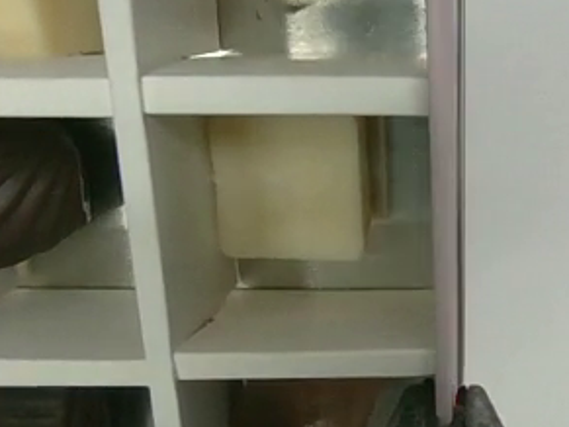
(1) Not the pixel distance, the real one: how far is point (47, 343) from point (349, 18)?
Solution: 7.5cm.
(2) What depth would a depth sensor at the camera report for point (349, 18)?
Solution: 15.3cm.
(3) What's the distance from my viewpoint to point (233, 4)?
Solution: 15.5cm.
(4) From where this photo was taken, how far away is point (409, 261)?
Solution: 15.8cm.
